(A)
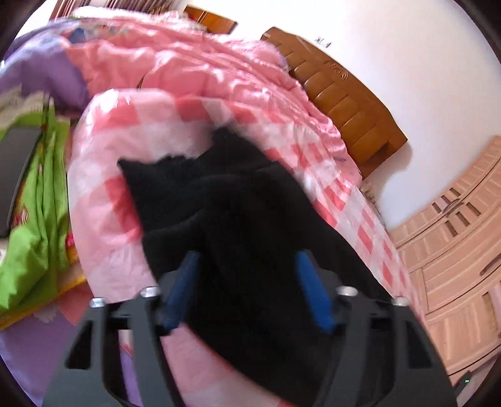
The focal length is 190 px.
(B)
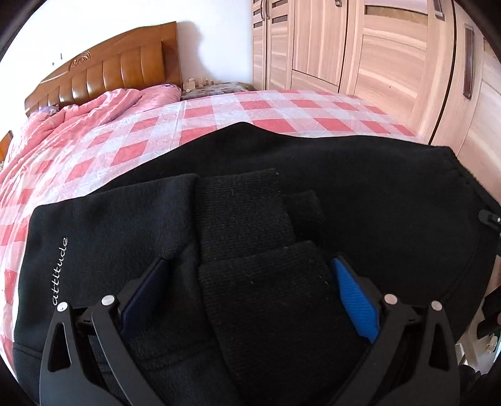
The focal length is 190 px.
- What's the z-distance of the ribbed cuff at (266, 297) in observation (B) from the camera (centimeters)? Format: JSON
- {"answer_cm": 8.3}
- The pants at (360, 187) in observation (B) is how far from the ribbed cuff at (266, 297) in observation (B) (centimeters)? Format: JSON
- {"answer_cm": 13.5}
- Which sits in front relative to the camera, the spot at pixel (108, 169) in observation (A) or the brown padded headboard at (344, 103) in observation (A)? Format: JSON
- {"answer": "spot at pixel (108, 169) in observation (A)"}
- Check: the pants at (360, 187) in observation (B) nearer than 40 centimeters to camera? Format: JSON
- {"answer": true}
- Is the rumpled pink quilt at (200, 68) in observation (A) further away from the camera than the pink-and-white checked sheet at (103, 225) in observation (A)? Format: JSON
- {"answer": true}
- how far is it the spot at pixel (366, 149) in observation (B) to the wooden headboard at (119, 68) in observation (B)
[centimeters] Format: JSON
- {"answer_cm": 167.9}
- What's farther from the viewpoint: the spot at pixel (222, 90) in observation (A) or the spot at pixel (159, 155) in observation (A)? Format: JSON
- {"answer": "spot at pixel (222, 90) in observation (A)"}
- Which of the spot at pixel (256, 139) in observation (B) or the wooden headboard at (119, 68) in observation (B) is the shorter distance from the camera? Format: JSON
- {"answer": "spot at pixel (256, 139) in observation (B)"}
